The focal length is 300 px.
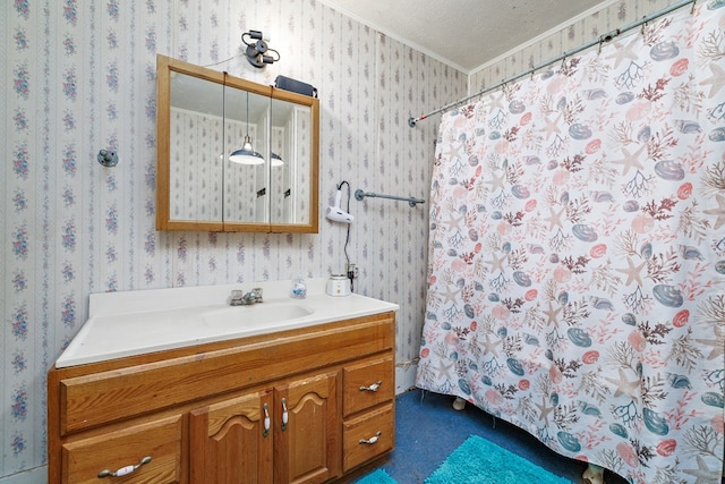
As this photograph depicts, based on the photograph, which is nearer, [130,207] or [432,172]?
[130,207]

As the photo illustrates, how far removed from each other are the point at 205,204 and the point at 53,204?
1.67ft

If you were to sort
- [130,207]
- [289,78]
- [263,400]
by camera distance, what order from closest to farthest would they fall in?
1. [263,400]
2. [130,207]
3. [289,78]

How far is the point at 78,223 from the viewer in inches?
45.4

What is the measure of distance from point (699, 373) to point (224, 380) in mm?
1613

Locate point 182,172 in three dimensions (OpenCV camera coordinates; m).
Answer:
(-0.78, -0.30, 1.29)

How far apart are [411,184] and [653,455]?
5.65 ft

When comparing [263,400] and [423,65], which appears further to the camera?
[423,65]

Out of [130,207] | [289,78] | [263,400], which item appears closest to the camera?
[263,400]

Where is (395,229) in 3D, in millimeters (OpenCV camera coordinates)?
(229, -85, 2027)

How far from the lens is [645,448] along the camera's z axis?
3.59ft

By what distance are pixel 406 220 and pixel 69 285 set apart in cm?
175

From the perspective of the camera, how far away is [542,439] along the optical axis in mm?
1420

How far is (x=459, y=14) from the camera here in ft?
5.74

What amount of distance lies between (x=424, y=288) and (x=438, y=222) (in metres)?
0.55

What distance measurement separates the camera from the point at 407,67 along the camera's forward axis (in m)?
2.04

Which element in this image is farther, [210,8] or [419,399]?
[419,399]

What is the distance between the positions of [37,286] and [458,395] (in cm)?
204

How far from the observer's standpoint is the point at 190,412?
91 centimetres

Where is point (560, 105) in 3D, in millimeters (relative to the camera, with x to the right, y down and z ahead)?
(928, -638, 1388)

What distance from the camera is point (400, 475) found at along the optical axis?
1.36m

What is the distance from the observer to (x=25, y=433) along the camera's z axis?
109 centimetres

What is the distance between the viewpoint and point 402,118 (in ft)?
6.69
